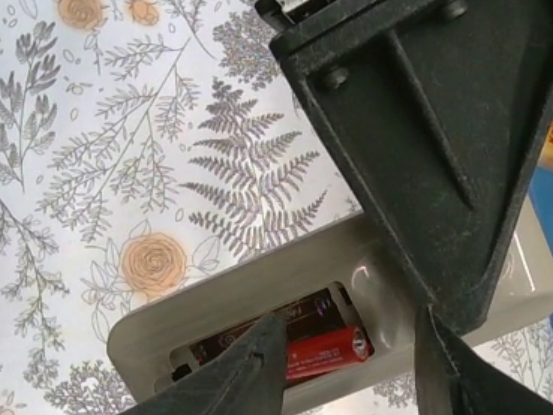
Operator: Depth to the surface at (225,315), please. Spell it out.
Robot: seventeen centimetres
Operator: How far from the camera would you say the surface at (207,153) is? Spell it out.
Robot: forty-one centimetres
Operator: How far does the camera sit from the surface at (549,191)? Spell it out.
Robot: forty-seven centimetres
Operator: From where the camera is, is the surface at (445,39) the more distant one compared to the surface at (227,262)?
Robot: no
Operator: How far is it from the surface at (549,191) over to the surface at (237,18)? Spell it out.
Robot: twenty-eight centimetres
Operator: depth of the surface at (237,18)
Spell it out.
Robot: forty-four centimetres
Operator: what depth is the surface at (462,366) at
Spell it out.
Robot: ten centimetres
